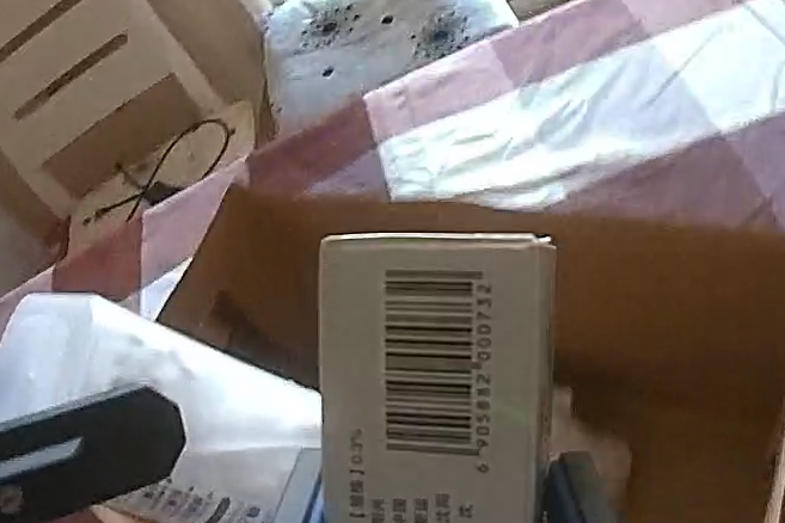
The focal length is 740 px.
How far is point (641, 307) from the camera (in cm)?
25.9
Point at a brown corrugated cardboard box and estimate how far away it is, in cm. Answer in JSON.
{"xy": [684, 331], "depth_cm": 26.2}
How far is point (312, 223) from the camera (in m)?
0.291
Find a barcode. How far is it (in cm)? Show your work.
Position in the image: (425, 308)
Edges: (430, 272), (431, 452)
Size in the image = sqrt((431 - 430)^2 + (452 - 272)^2) = 180 px
True size ≈ 2.5 cm
Distance = focal length * true size / size in the image = 740 * 2.5 / 180 = 10.3 cm
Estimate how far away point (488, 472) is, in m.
0.098
